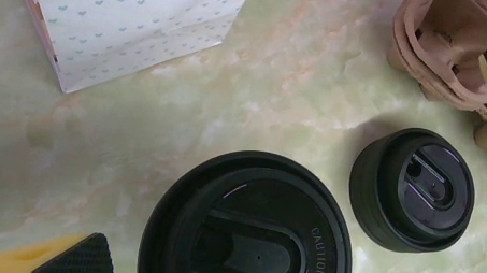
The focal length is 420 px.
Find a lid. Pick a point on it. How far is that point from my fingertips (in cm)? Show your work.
Where the fingertips would meet: pixel (312, 230), depth ~ 9.5 cm
Lid: pixel (244, 259), depth ~ 15.8 cm
Ahead = object depth - fingertip depth = 15.8 - 9.5 = 6.3 cm
Right of the fingertips ~ -2.5 cm
Down from the fingertips ~ 3.1 cm
Total distance = sqrt(ahead**2 + right**2 + down**2) = sqrt(6.3**2 + (-2.5)**2 + 3.1**2) = 7.5 cm
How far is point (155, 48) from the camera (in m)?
0.264
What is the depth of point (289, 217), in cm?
17.2
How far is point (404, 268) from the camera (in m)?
0.318
